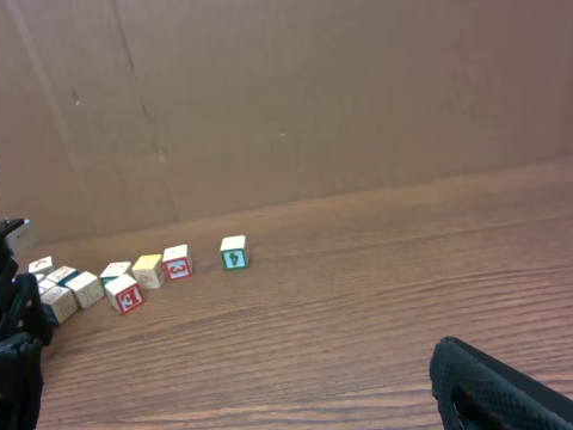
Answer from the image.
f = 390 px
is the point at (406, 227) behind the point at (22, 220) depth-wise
Yes
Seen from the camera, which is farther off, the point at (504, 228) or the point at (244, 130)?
The point at (244, 130)
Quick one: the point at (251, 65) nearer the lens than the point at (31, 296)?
No
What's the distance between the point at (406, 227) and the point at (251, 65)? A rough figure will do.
12 in
